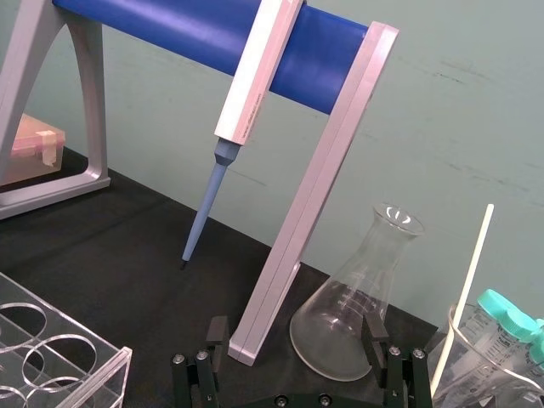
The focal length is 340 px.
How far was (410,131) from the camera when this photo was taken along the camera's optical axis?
0.61 metres

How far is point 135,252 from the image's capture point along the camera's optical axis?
14.00 inches

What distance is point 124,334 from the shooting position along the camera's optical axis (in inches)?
10.47

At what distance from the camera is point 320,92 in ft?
0.81

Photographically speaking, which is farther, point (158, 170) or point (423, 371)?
point (158, 170)

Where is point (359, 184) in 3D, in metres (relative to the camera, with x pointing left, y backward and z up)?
(-0.171, -0.676, 0.051)

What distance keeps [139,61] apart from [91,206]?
1.511 feet

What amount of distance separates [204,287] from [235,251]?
0.08m

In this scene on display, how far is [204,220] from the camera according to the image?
25.8 centimetres

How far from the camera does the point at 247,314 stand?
0.27 m

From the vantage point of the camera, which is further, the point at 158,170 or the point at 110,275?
the point at 158,170

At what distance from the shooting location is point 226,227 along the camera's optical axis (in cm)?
45.9

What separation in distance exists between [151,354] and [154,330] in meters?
0.02

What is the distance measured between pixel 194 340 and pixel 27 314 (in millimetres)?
126

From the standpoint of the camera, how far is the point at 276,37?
22.4 cm

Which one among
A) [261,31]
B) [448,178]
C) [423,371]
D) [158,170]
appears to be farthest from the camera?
[158,170]

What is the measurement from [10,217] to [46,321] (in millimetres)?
164

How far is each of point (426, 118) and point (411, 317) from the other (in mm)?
364

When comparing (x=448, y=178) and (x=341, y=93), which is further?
(x=448, y=178)

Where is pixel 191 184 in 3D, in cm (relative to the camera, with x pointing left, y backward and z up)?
(19.7, -78.8, 5.8)

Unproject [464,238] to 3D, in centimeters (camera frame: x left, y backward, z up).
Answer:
(-37.1, -65.1, -5.7)

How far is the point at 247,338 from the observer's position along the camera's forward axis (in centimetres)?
27.0

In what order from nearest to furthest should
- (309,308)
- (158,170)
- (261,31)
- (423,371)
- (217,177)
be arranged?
(423,371) → (261,31) → (217,177) → (309,308) → (158,170)
